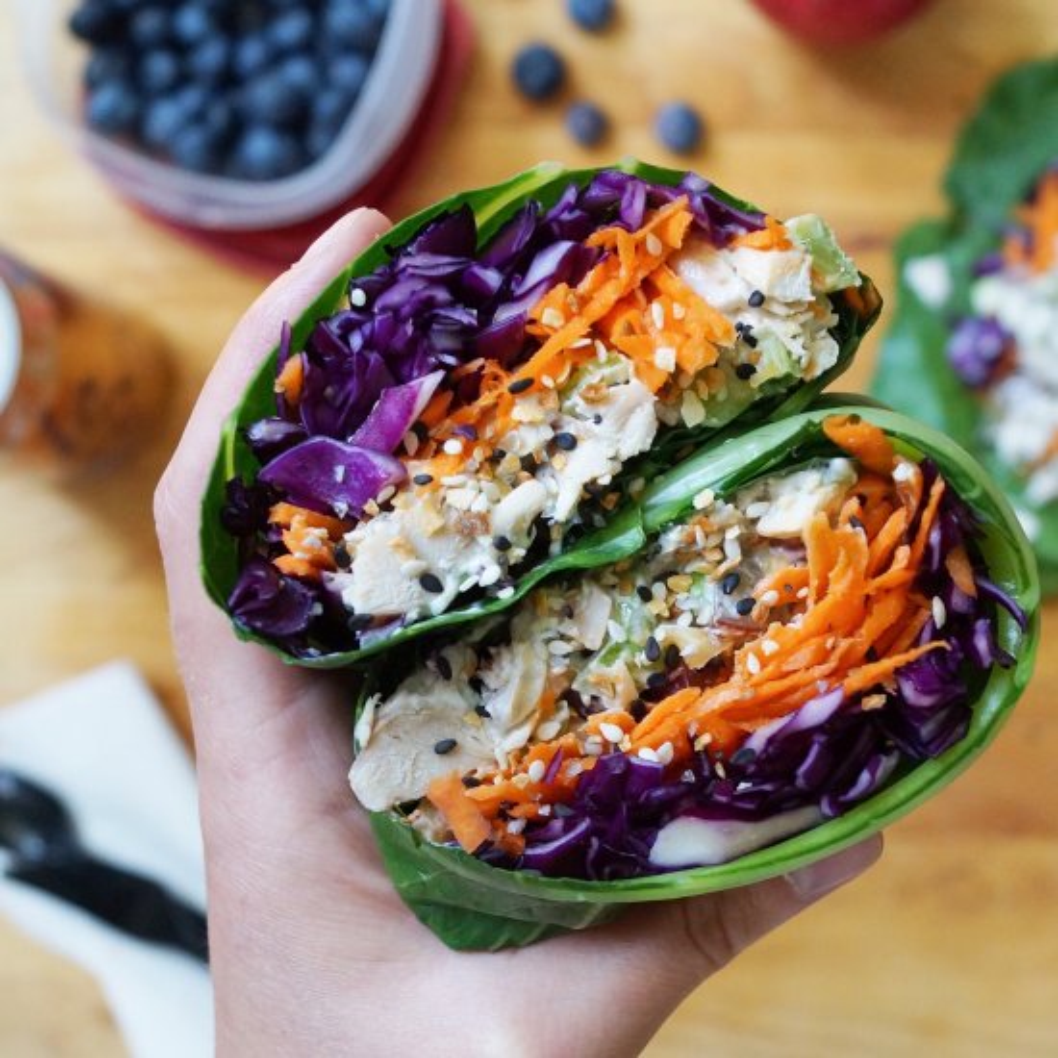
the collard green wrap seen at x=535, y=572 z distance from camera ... 26.1 centimetres
